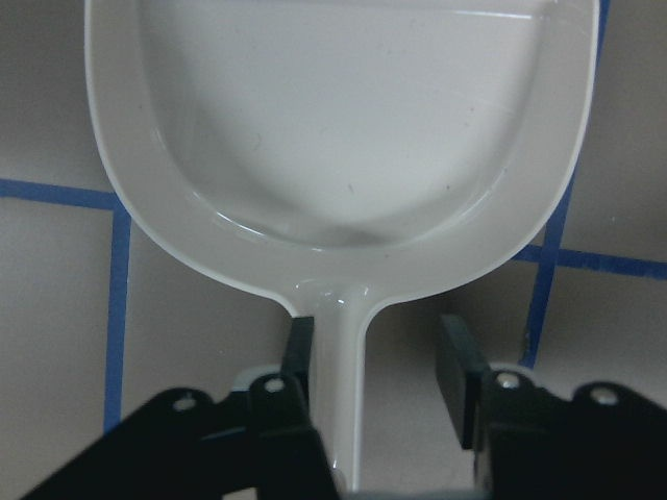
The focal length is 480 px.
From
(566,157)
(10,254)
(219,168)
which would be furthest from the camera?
(10,254)

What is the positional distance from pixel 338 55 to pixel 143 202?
11.1 centimetres

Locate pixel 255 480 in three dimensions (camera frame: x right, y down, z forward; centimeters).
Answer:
(-1.4, 3.9, 8.0)

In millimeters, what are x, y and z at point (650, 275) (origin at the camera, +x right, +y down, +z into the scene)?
(178, 15, 274)

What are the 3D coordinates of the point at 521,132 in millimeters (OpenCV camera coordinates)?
(87, -55, 228)

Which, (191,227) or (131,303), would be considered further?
(131,303)

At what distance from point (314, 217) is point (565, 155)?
0.117 m

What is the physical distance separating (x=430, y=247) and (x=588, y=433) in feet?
0.465

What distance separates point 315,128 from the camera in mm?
231

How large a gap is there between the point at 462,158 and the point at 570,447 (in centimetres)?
16.3

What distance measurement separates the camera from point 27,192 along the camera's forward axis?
25.4 centimetres

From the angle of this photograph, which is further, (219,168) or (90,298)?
(90,298)

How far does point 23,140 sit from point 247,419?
0.747 feet

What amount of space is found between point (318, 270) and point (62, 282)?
0.145 metres

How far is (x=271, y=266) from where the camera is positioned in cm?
22.5

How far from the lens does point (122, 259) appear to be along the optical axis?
0.260 meters

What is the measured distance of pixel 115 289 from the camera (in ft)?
0.857

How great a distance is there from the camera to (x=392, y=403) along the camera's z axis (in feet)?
0.898

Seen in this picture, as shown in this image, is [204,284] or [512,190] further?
[204,284]

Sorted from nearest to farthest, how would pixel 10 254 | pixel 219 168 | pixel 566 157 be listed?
pixel 566 157, pixel 219 168, pixel 10 254

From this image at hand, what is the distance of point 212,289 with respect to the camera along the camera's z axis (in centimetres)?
26.2

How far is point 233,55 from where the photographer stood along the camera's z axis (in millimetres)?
225

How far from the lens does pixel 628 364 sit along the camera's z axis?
0.913ft
